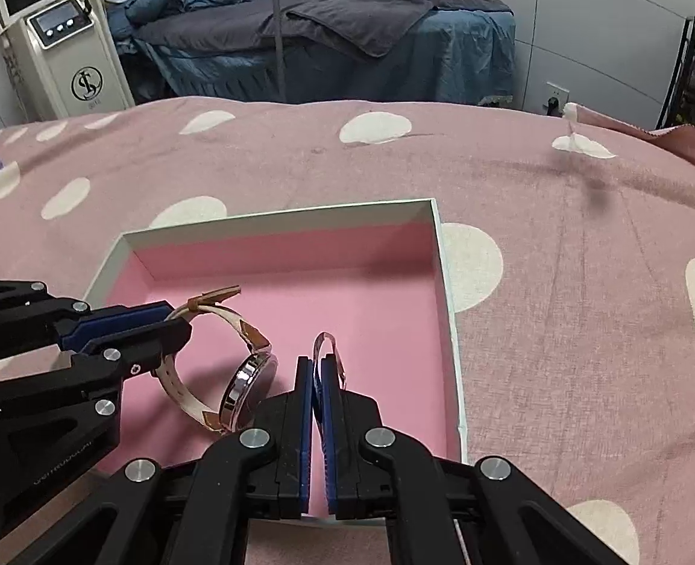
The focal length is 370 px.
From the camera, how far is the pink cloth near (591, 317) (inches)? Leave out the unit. 6.8
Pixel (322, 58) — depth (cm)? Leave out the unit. 69.6
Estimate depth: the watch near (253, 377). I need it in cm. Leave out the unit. 14.5
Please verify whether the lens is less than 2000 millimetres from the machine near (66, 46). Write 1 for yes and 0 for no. 1
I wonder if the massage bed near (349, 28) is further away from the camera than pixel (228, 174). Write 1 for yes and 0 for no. 1
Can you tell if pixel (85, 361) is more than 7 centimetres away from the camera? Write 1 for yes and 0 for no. 1
